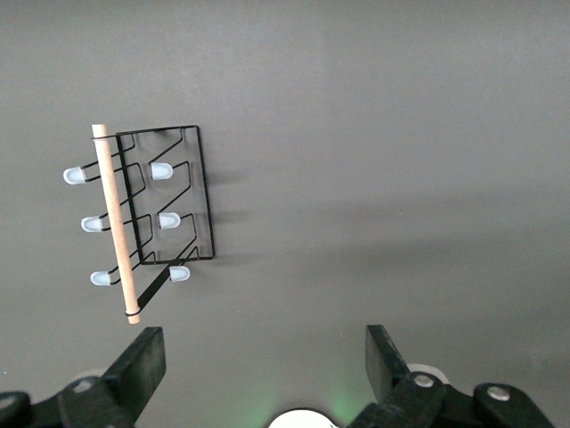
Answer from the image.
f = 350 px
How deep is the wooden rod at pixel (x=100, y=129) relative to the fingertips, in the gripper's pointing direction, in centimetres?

23.1

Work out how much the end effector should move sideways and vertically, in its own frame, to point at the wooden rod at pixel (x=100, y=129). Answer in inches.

7.8 left, 5.5 up

